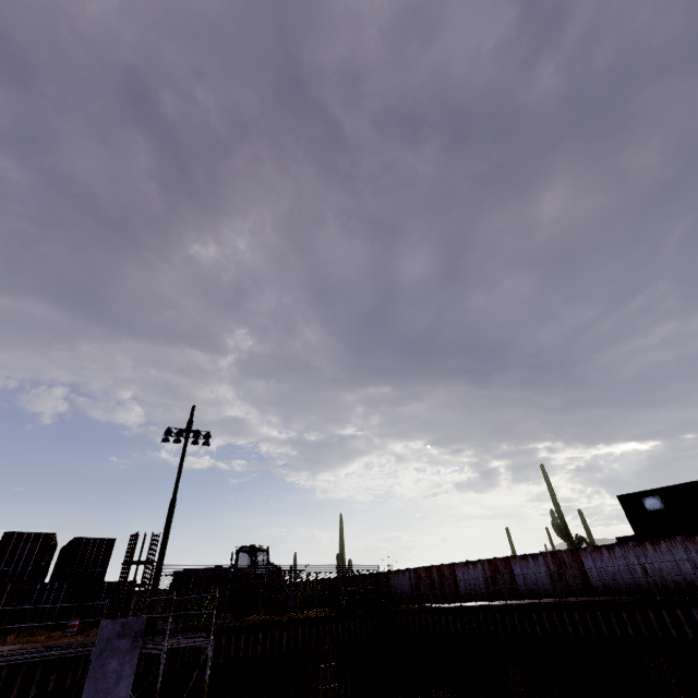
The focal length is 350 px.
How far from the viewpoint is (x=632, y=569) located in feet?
57.5

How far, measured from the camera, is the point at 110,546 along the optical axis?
24.0 meters

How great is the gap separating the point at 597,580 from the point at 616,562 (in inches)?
93.9

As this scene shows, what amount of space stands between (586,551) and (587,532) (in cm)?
976

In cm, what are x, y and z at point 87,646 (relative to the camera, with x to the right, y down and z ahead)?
(-943, 1072, 1259)

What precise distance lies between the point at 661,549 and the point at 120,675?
22.5 metres

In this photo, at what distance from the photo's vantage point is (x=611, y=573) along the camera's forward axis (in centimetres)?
1803

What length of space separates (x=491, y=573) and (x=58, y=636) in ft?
78.6

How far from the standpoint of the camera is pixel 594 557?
18703 mm

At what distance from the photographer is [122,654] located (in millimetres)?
6344

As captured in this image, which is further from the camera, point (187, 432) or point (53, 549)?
point (53, 549)

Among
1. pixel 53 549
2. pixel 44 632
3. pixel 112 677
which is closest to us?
pixel 112 677

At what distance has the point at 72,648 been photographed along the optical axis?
482 inches

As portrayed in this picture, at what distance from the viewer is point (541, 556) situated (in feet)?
67.1

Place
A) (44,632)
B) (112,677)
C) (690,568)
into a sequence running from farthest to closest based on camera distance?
(44,632) → (690,568) → (112,677)

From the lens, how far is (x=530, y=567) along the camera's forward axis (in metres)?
20.6

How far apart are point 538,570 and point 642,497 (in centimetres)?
838

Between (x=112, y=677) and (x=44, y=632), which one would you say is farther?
(x=44, y=632)

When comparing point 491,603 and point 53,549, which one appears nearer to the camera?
point 491,603

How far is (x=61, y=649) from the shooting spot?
1205 centimetres

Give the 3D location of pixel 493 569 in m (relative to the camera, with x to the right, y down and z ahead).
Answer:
(9.12, 13.93, 22.02)

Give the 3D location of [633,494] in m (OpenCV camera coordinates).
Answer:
(18.11, 9.28, 22.25)

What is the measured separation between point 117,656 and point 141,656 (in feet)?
38.6
